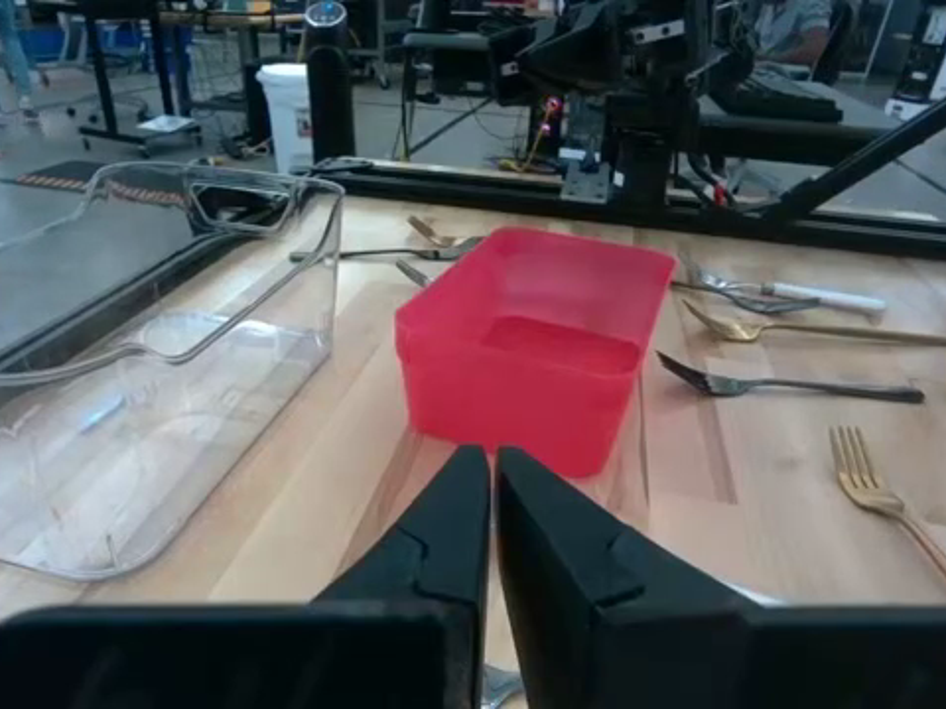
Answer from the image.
Relative to the gripper, where exactly is the fork seen at (864,483): left/right, above/below, ahead/behind, in metres?
right: 0.214; down: 0.118; forward: 0.192
You're trying to reach the dark utensil seen at (718,385). Move left or right?
right
Along the tool's pointing axis, how far past the tip is the dark utensil seen at (718,385), in metres? Number only.
0.283
